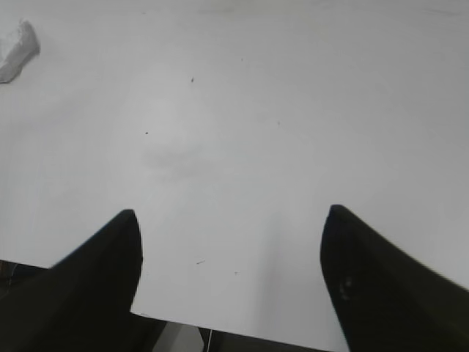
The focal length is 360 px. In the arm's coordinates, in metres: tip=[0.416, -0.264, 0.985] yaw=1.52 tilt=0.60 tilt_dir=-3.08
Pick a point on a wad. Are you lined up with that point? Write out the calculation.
Wad: pixel (16, 50)
Where the gripper would land if it went straight down: (244, 229)
Error right in the picture ≈ -0.202 m
Error up in the picture ≈ 0.160 m
Picture right, in the arm's axes = (cos(yaw), sin(yaw)) = (cos(1.52), sin(1.52)) = (0.051, 0.999)
Picture up, in the arm's axes = (-sin(yaw), cos(yaw)) = (-0.999, 0.051)
Move = error right * picture right + error up * picture up = -0.202 * (0.051, 0.999) + 0.160 * (-0.999, 0.051) = (-0.170, -0.194) m
Goal = tip + move = (0.416, -0.264) + (-0.170, -0.194) = (0.246, -0.458) m
Distance to move = sqrt((-0.170)^2 + (-0.194)^2) = 0.258 m
Lined up (within 0.02 m)? 0.258 >= 0.02, so no
